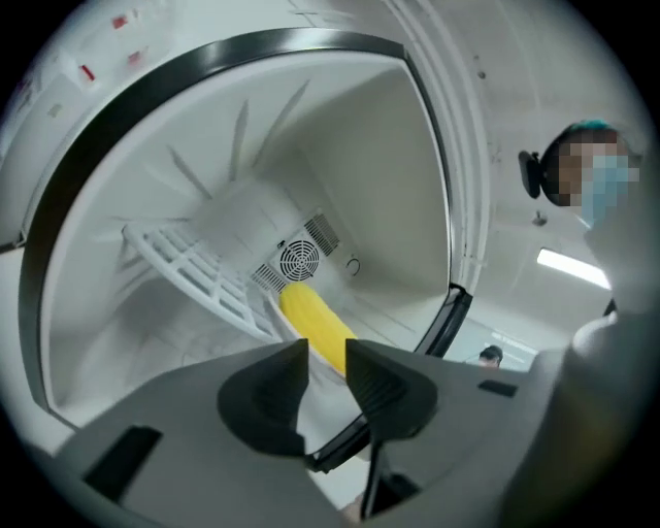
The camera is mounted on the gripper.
<question>Find the depth of the spot at (x=212, y=284). Answer in inches. Just the number.</question>
<answer>4.2</answer>
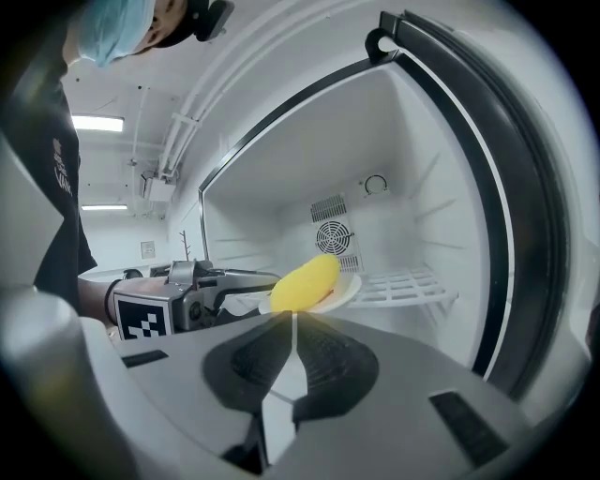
<question>Find the depth of the spot at (x=416, y=302). Answer in inches. Just the number.</question>
<answer>4.4</answer>
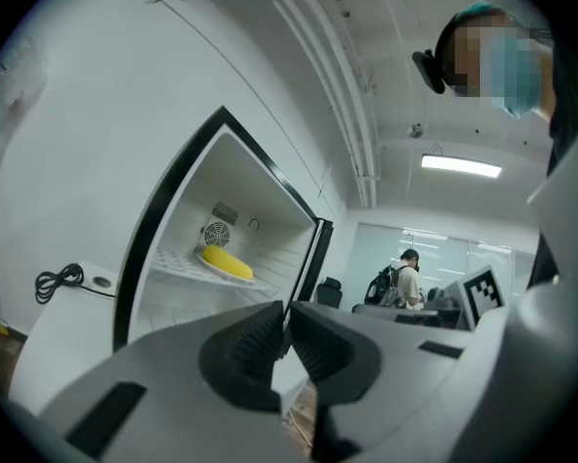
<question>Find the depth of the spot at (x=338, y=231). Answer in inches. Just the number.</question>
<answer>110.3</answer>
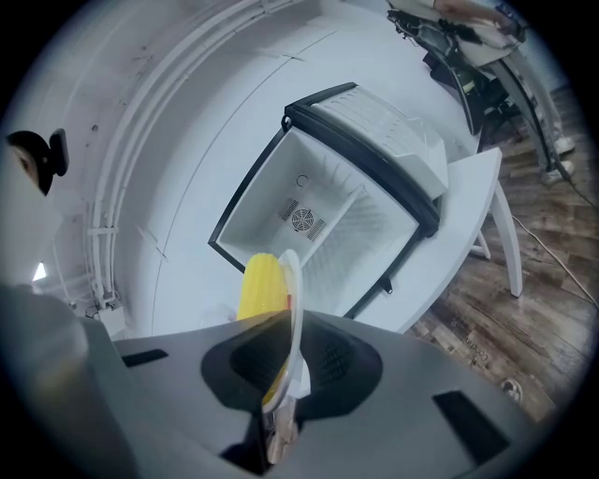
<question>Find the depth of the spot at (x=413, y=315). Answer in inches. Just the number.</question>
<answer>8.6</answer>
